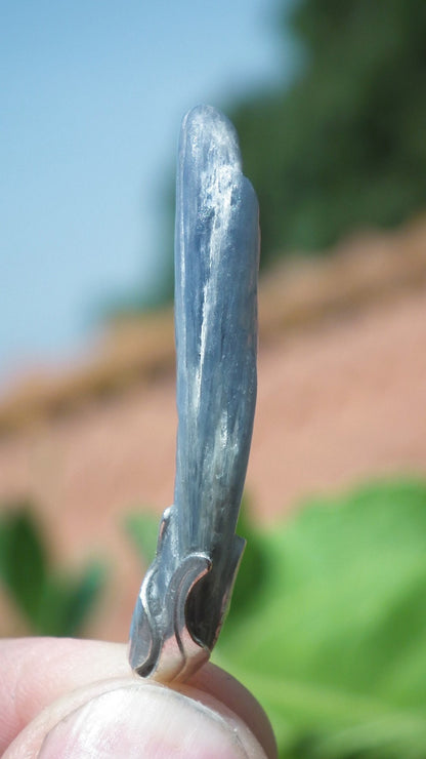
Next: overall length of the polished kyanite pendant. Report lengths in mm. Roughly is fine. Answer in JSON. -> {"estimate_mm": 48}
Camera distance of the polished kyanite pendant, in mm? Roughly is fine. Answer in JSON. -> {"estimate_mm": 119}
